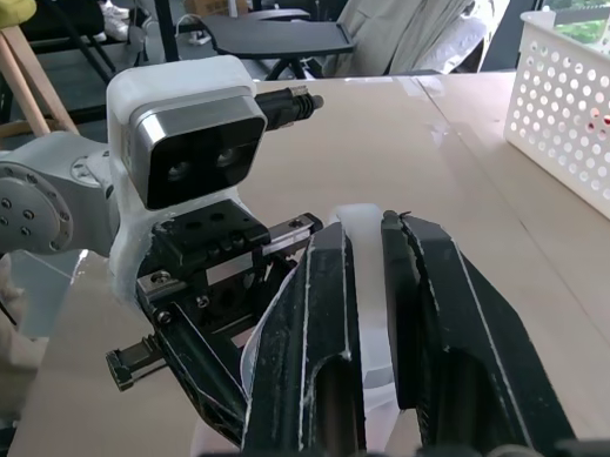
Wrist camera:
[request] Does the camera see the spot at pixel (608, 13) at a greater distance than the spot at pixel (588, 428)?
[reply] yes
[request] Tell me how much more distant the spot at pixel (24, 162) is than the spot at pixel (341, 274). Give it in centimeters. No need to be exact. Reply in plain English.
[reply] From the viewpoint, the spot at pixel (24, 162) is farther than the spot at pixel (341, 274) by approximately 17 centimetres.
[request] I'd like to know the distance between the spot at pixel (441, 35) and the spot at pixel (24, 162). Give it in centimeters. No need to be exact. Reply in plain English.
[reply] A string stretched from the spot at pixel (441, 35) to the spot at pixel (24, 162) would measure 104 centimetres.
[request] what is distance of the spot at pixel (602, 119) to the camera
Give it in centimeters. No need to be exact. Reply in plain English.
[reply] Seen from the camera, the spot at pixel (602, 119) lies at a depth of 38 centimetres.
[request] Less than 22 centimetres between the lens and the spot at pixel (536, 17)?
[reply] no
[request] depth from camera for the spot at pixel (441, 35)
Give it in centimeters. No need to be exact. Reply in plain English.
[reply] The z-distance from the camera to the spot at pixel (441, 35) is 107 centimetres.
[request] Distance from the spot at pixel (536, 17) to the spot at pixel (588, 428) (centimeters)? No need to be exact. Reply in plain English.
[reply] In the real scene, the spot at pixel (588, 428) and the spot at pixel (536, 17) are separated by 37 centimetres, point to point.
